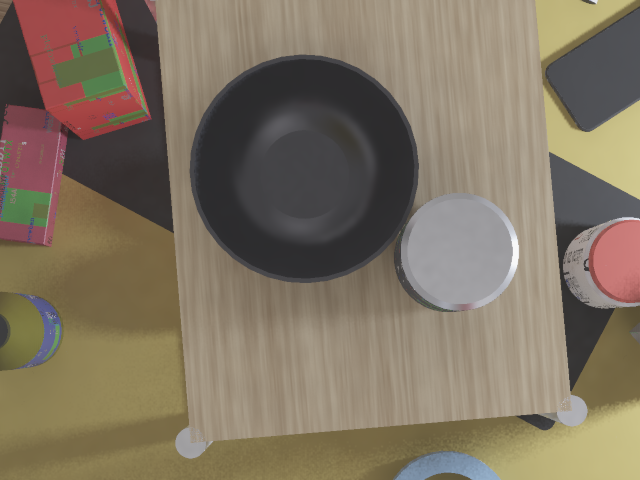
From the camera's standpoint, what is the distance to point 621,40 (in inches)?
63.50

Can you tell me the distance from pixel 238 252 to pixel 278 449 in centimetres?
40.7

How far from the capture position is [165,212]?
1.613 meters

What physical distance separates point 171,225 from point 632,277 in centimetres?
40.4

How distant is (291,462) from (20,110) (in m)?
0.377

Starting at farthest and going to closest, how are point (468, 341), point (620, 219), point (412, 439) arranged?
1. point (412, 439)
2. point (620, 219)
3. point (468, 341)

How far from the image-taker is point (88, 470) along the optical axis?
160.3 centimetres

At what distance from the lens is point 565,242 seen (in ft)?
5.290

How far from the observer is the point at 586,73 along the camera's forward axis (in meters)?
1.611

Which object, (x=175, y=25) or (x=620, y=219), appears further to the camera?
(x=620, y=219)

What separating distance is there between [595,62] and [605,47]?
0.051ft

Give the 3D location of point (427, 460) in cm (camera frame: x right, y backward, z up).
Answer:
(9.1, -158.0, -18.6)

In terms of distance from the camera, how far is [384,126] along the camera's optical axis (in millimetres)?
1256

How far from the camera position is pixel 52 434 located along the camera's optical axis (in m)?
1.604

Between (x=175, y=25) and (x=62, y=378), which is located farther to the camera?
(x=62, y=378)

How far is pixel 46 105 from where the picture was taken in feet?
4.562

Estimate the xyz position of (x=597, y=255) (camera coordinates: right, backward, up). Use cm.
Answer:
(21.7, -146.2, -1.2)

